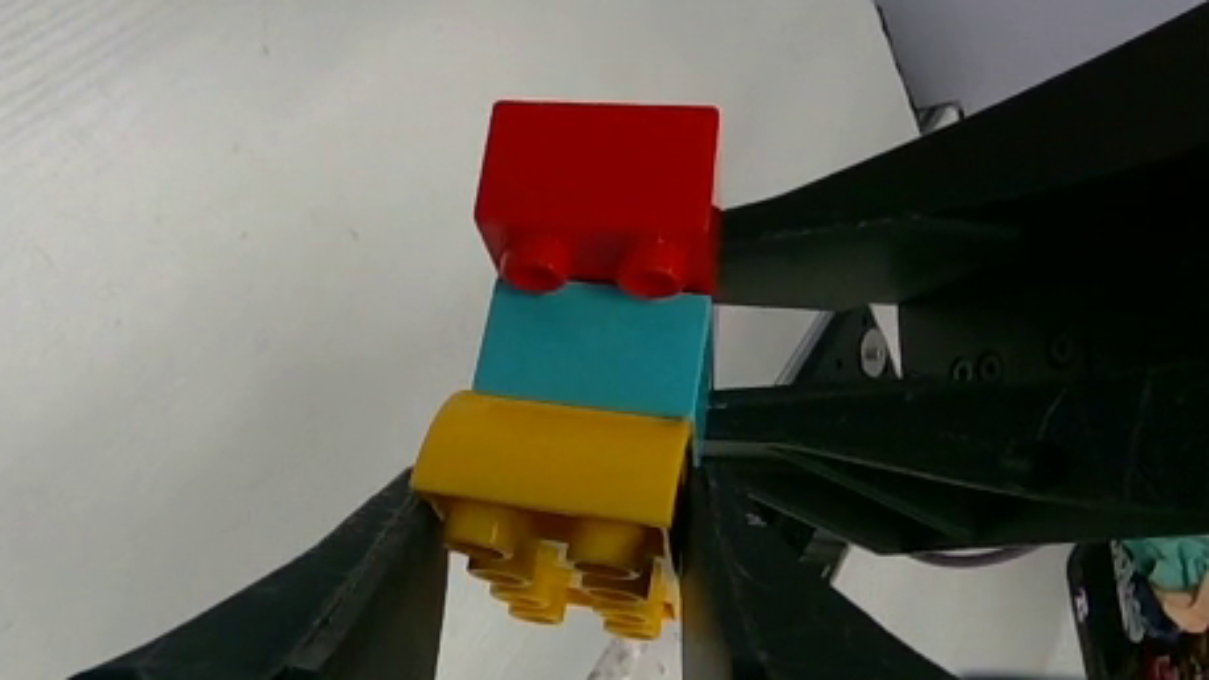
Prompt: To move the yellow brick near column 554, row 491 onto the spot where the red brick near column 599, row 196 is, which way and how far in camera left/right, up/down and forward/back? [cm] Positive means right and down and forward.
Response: +0.5, -3.8, +1.7

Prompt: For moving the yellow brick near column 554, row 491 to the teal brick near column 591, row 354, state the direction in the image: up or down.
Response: up

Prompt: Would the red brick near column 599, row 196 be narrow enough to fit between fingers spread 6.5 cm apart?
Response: yes

